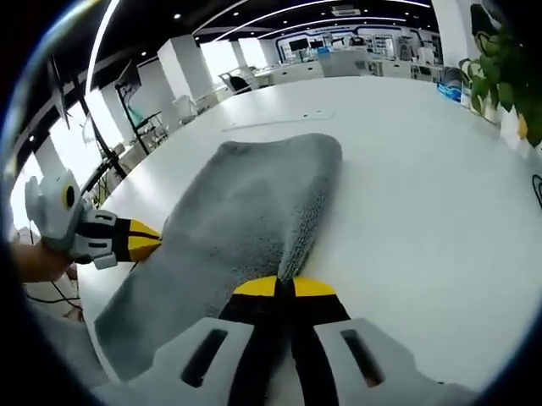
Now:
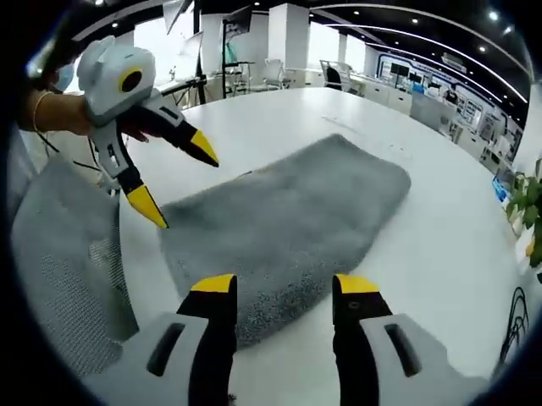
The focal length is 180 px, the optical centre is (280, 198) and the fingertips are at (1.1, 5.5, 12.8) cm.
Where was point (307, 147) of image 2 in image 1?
[197, 176]
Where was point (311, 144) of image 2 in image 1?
[200, 171]
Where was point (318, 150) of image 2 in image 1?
[212, 172]
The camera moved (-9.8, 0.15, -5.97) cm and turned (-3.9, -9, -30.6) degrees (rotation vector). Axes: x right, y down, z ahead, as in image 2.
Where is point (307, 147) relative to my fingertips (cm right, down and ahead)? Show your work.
Match in image 1: (197, 176)
Lens distortion: too large to triangulate
Depth by eye ≈ 31.3 cm
Right of the camera ≈ 5.0 cm
Down from the camera ≈ -9.1 cm
Offset = (right, down, depth) − fingertips = (5.0, -9.1, 31.3) − (1.1, 5.5, 12.8) = (3.9, -14.6, 18.5) cm
Between the fingers? no
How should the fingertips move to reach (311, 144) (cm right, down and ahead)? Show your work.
Match in image 1: (200, 171)
Lens distortion: too large to triangulate
Depth by eye ≈ 32.3 cm
Right of the camera ≈ 5.8 cm
Down from the camera ≈ -10.1 cm
Offset = (right, down, depth) − fingertips = (5.8, -10.1, 32.3) − (1.1, 5.5, 12.8) = (4.7, -15.6, 19.5) cm
Between the fingers? no
